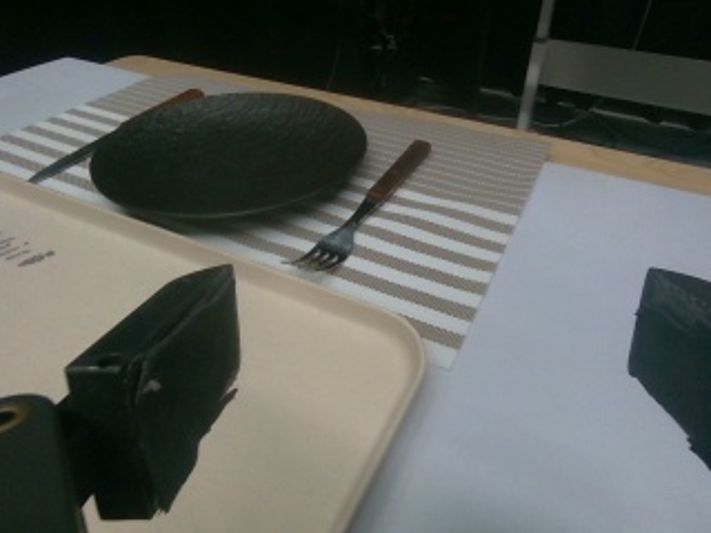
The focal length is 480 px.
- Is point (561, 398) nearer the camera than point (403, 94), or is it the reverse?
- Point (561, 398).
- What margin of depth does point (407, 103) have over point (383, 218)?
- 1732 mm.
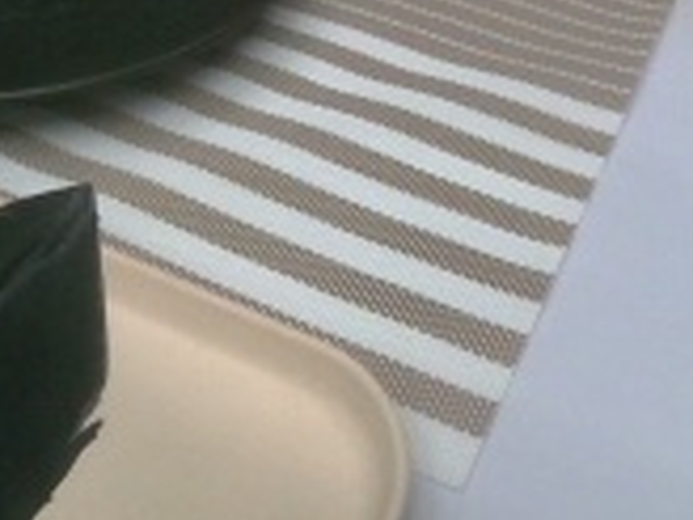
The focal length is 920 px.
- Is point (348, 479) nearer the camera than point (133, 2), or is it the reverse?
- Point (348, 479).
- What margin of depth does point (597, 238) have over point (82, 238)?
- 176 mm.
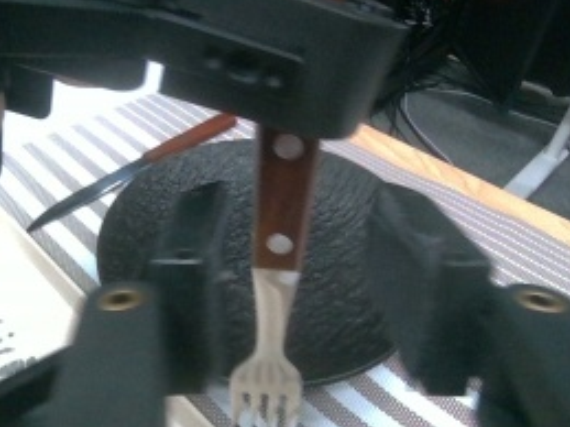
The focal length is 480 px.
- Is point (47, 274) nearer the camera than point (340, 214), or is it the reverse?
- Point (47, 274).
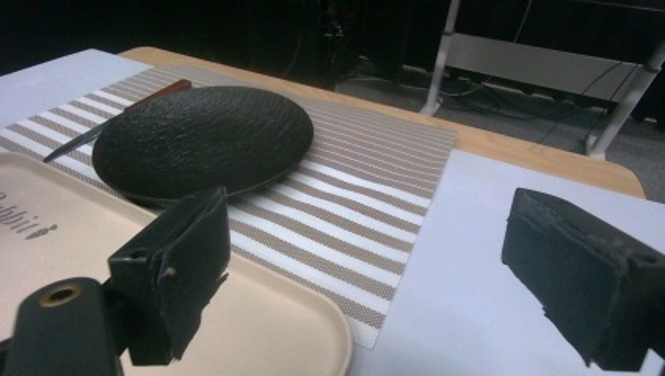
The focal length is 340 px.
- Is point (46, 94) nearer the camera than point (226, 41), or is it the reverse?
- Point (46, 94).
